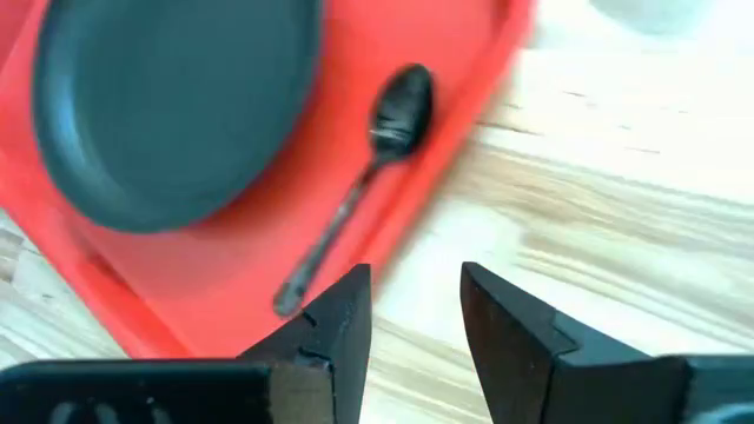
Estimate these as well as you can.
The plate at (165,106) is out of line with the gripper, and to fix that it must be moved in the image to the right.
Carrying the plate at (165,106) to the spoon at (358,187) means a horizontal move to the right in the frame.
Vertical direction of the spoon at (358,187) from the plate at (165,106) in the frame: down
